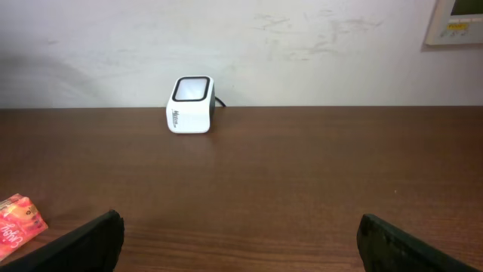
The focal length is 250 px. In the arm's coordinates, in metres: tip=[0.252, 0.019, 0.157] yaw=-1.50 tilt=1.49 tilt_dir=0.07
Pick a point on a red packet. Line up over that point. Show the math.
Red packet: at (23, 224)
Where the gripper would land: below the picture
Gap right in the picture ≈ -0.261 m
Gap up in the picture ≈ 0.130 m
Picture right, in the arm's axes = (cos(yaw), sin(yaw)) = (cos(-1.50), sin(-1.50)) = (0.071, -0.997)
Picture up, in the arm's axes = (-sin(yaw), cos(yaw)) = (0.997, 0.071)
Move = gap right × picture right + gap up × picture up = -0.261 × (0.071, -0.997) + 0.130 × (0.997, 0.071) = (0.111, 0.269) m
Target = tip + move = (0.252, 0.019) + (0.111, 0.269) = (0.363, 0.288) m
Length of the move = √(0.111² + 0.269²) = 0.291 m
Lined up before moving (within 0.02 m)? 0.291 ≥ 0.02, so no
